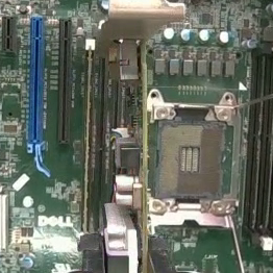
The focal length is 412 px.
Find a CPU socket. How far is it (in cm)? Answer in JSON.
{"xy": [190, 156], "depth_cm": 30.9}
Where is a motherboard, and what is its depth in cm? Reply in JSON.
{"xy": [7, 91], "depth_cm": 30.2}
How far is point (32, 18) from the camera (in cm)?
29.0
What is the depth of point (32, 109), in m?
0.295
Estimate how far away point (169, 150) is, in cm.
30.7
